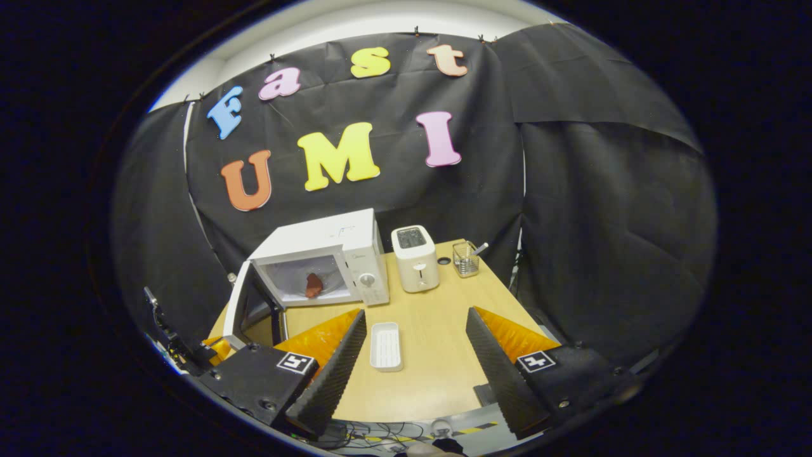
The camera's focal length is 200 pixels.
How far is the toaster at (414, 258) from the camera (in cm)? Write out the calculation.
True span ~ 12.4 cm
Edge pixels: (396, 263), (436, 254)
Span in pixels = sqrt((436 - 396)**2 + (263 - 254)**2) = 41 px
Distance = focal length * true span / span in pixels = 200 * 12.4 / 41 = 60.5 cm
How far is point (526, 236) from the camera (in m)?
1.081
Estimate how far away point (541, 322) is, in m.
1.056
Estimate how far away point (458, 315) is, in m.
0.532
